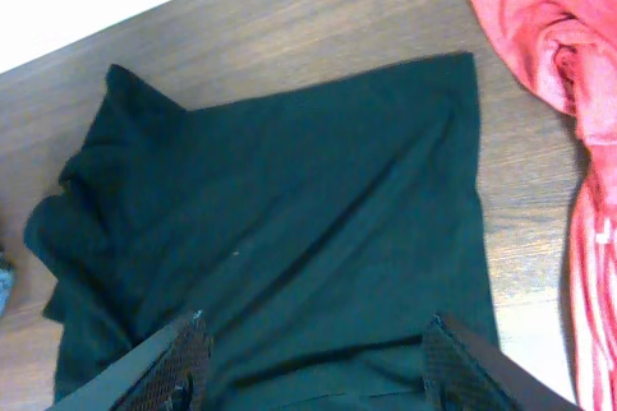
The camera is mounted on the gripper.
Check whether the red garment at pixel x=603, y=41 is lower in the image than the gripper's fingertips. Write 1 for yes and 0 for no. 0.
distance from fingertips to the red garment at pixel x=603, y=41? The fingertips are 16.5 in from the red garment at pixel x=603, y=41.
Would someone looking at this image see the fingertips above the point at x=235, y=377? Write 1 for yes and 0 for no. 1.
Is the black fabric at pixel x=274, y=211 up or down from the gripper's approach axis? In the gripper frame, the vertical direction toward the black fabric at pixel x=274, y=211 is down.
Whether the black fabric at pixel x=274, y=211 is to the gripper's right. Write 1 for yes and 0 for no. 0
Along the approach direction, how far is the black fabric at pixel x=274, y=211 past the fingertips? 14.2 in more.
